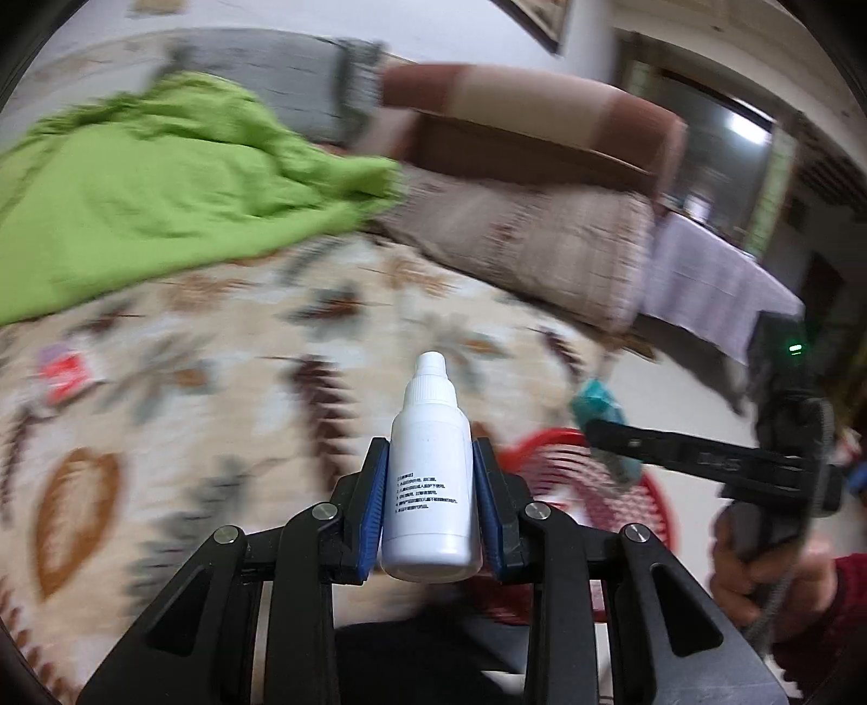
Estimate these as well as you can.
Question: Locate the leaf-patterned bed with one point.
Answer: (228, 347)

